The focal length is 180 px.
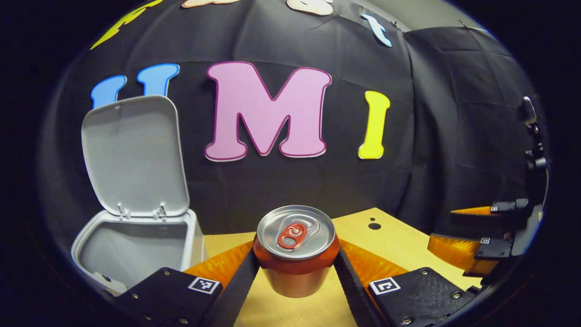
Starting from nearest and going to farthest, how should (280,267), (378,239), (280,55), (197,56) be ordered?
(280,267) < (197,56) < (280,55) < (378,239)

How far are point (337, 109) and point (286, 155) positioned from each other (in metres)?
0.235

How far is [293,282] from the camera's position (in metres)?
0.100

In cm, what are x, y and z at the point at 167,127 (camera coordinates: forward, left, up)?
(17.6, 15.9, 5.4)

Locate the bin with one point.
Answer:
(129, 250)

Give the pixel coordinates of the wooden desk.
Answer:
[296,325]

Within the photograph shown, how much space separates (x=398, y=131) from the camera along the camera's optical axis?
2.156ft

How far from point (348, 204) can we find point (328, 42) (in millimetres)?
716

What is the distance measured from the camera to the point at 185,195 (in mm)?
213

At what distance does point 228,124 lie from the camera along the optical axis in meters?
0.409

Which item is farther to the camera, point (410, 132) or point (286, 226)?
point (410, 132)

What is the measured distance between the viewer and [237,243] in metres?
0.513

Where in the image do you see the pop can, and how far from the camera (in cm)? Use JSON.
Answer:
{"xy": [296, 250], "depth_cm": 9.8}

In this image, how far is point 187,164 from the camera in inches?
15.83

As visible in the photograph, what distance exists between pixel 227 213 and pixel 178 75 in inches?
18.94

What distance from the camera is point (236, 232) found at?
53.6 cm

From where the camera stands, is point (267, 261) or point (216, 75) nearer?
point (267, 261)

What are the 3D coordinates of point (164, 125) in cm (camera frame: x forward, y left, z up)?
(17.3, 16.4, 5.7)

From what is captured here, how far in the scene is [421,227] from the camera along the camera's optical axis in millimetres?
682

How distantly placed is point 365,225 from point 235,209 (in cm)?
52.2
